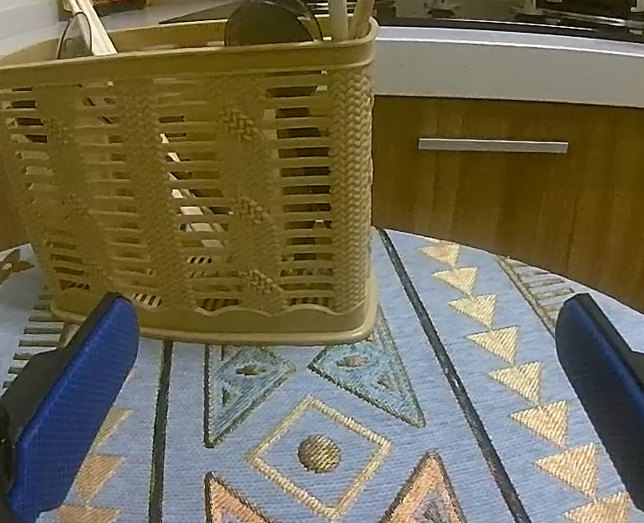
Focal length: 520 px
- How far is the surface at (541, 232) beyond the basket at (193, 168) as seen from the camera? Measure in cm. Answer in a sentence.
- Subtracting the depth of the basket at (193, 168) from that of the surface at (541, 232) gives 29.7 cm.
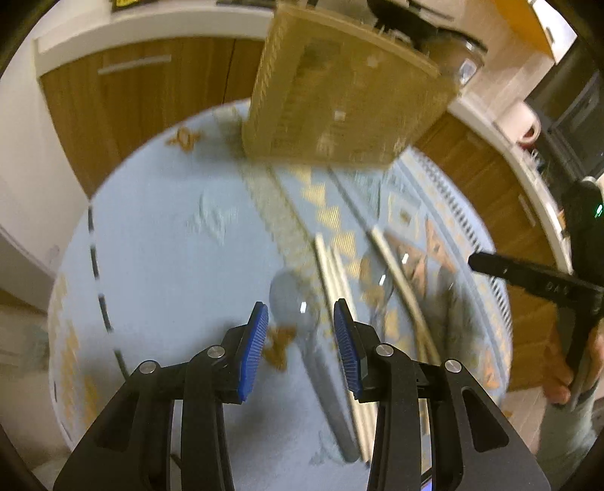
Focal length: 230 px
- How far is the surface at (179, 150) beyond the surface at (274, 352) as seen from the camera? Measure in cm. Answer in a sentence.
- Subtracting the depth of the surface at (274, 352) from that of the surface at (179, 150) gives 3.9 cm.
